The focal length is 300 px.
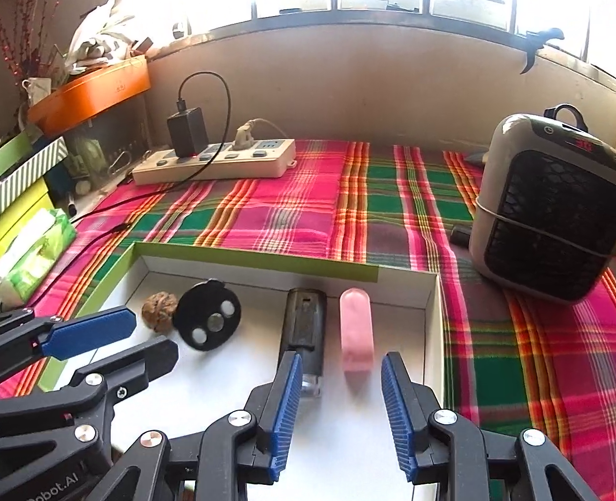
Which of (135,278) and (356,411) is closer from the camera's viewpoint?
(356,411)

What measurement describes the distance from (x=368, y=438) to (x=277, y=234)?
0.19 metres

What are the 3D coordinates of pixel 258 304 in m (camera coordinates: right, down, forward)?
(-0.035, 0.037, 0.205)

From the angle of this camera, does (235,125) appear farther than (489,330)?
Yes

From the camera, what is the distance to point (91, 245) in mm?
300

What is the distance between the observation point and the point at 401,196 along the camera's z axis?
0.31m

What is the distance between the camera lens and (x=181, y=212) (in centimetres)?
32.4

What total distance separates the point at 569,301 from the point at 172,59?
677mm

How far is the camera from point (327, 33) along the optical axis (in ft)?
1.24

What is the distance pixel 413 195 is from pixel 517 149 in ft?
0.56

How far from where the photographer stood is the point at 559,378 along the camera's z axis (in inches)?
5.22

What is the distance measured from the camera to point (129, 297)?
0.724 ft

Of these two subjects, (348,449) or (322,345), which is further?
(322,345)

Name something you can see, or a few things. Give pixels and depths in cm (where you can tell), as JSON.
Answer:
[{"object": "white tray", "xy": [430, 329]}, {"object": "plaid cloth", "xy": [560, 373], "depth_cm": 13.5}, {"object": "grey heater", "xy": [552, 207], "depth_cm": 14.0}]

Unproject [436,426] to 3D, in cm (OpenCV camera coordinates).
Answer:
(3.4, 4.7, 6.6)

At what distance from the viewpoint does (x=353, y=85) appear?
0.42m

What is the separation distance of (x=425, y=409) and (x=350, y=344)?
79 millimetres

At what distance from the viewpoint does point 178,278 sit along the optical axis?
9.25 inches
